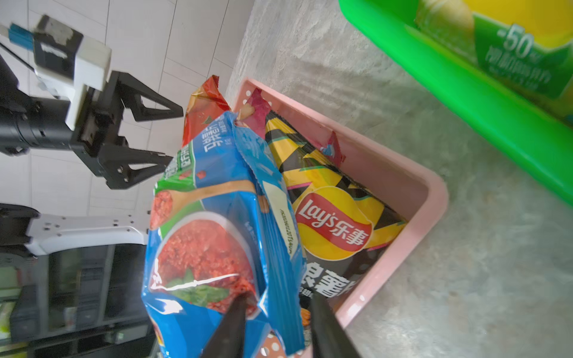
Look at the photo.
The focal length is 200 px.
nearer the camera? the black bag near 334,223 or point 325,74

The black bag near 334,223.

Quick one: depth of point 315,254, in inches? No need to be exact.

6 in.

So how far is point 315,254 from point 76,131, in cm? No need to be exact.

29 cm.

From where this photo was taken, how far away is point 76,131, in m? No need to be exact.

0.23 m.

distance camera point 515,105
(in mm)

95 mm.

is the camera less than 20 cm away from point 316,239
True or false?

True.

